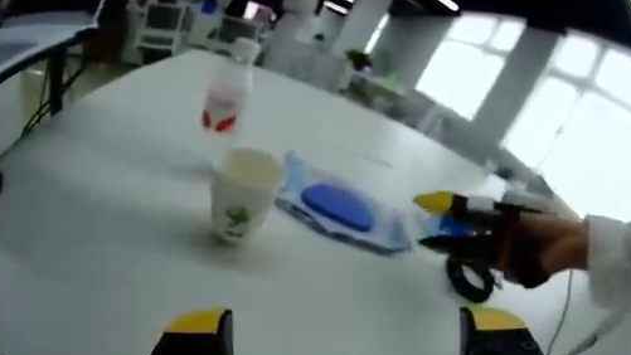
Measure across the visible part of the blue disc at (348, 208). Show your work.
True span: about 11.2 cm
Opposite edges: (306, 187), (375, 222)
Span in the image = sqrt((375 - 306)^2 + (222 - 187)^2) = 77 px
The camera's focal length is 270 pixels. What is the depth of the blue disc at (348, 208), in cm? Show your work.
Distance = focal length * true span / span in the image = 270 * 11.2 / 77 = 39.3 cm
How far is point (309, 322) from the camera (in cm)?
22.6
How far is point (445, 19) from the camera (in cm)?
385.3
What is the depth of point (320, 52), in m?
1.326
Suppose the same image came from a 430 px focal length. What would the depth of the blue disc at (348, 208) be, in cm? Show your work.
Distance = focal length * true span / span in the image = 430 * 11.2 / 77 = 62.5 cm
